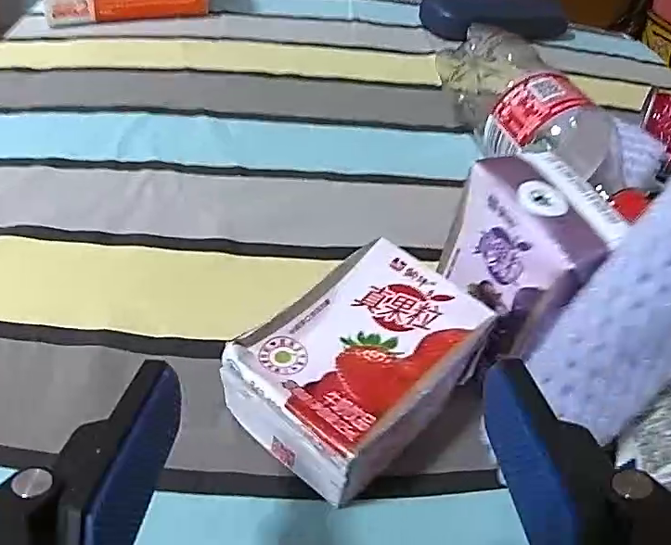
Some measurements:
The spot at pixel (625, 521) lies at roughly 0.07 m from the camera.
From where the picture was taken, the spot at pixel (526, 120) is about 0.25 m away.
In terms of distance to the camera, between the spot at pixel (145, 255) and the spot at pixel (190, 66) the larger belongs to the spot at pixel (190, 66).
